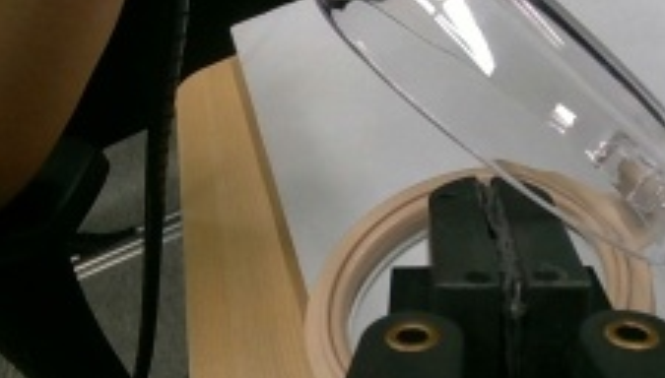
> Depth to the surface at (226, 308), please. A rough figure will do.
31 centimetres
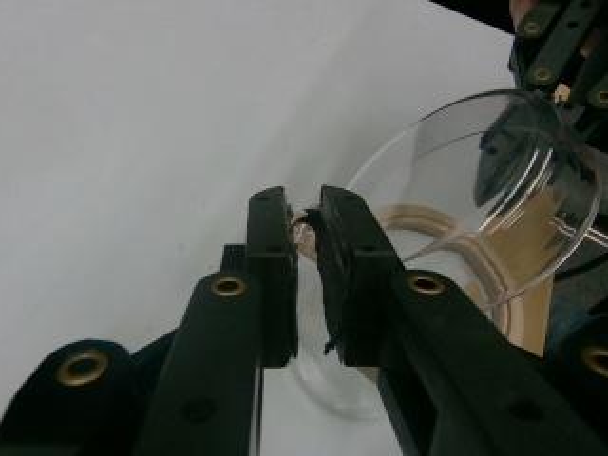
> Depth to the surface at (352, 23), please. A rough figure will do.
42 centimetres
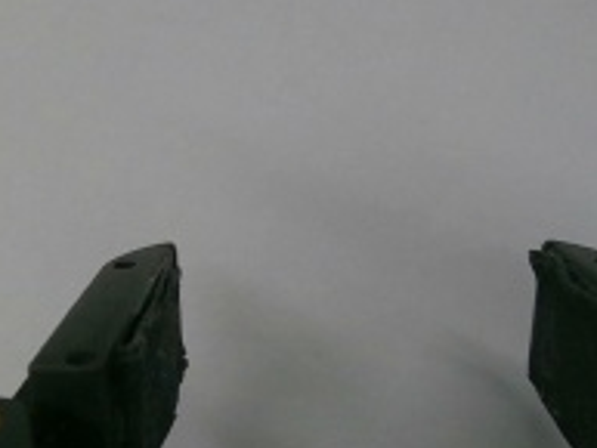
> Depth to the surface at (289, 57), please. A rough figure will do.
16 centimetres
